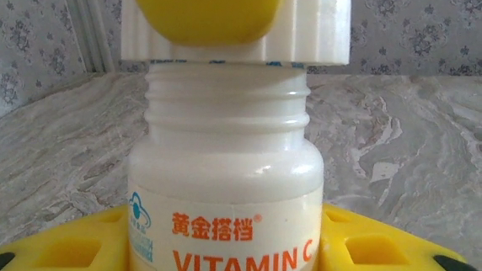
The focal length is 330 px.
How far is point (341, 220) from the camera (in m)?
0.08
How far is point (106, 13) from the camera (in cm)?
63.9
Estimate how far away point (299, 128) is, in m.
0.06
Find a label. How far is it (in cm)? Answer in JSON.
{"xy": [196, 250], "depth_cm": 5.7}
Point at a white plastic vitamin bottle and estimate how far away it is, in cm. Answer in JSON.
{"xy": [226, 172], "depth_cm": 5.6}
